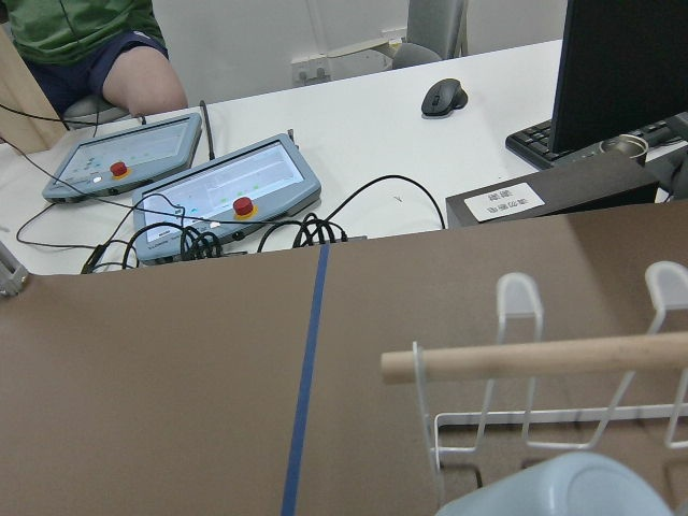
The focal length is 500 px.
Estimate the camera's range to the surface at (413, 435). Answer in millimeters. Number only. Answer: 364
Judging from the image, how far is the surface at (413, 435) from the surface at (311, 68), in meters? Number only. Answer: 2.223
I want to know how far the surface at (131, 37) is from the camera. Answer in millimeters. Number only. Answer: 1352
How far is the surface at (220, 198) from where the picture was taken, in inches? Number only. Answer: 31.6
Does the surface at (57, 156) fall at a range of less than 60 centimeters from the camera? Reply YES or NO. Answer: NO
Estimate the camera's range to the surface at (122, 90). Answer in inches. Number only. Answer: 51.8
